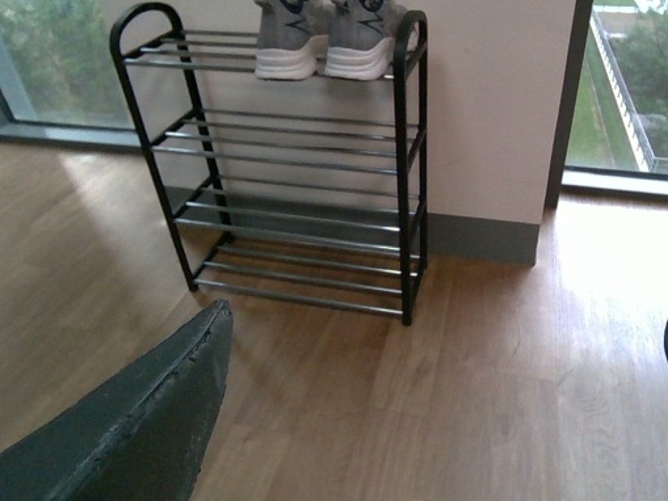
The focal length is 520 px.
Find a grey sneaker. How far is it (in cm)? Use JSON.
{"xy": [368, 15], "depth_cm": 72.7}
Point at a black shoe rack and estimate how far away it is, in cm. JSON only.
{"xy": [306, 248], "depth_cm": 119.7}
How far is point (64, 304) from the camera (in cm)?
113.3
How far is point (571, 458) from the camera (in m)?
0.80
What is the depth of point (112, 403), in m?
0.07
